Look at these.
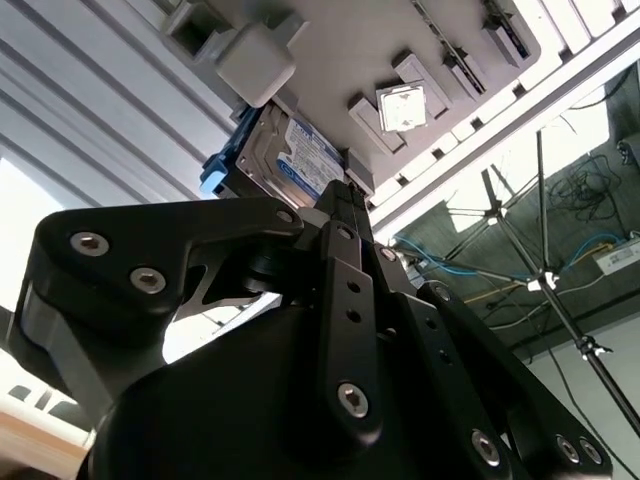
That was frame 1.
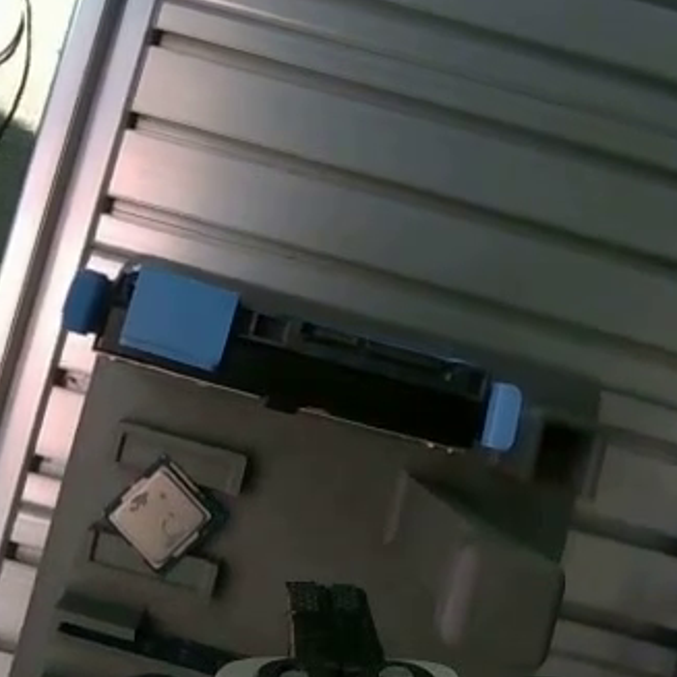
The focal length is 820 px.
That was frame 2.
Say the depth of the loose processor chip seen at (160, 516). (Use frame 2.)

roughly 342mm

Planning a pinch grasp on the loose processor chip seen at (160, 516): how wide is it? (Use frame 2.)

roughly 38mm

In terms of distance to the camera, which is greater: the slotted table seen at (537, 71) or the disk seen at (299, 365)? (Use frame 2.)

the slotted table

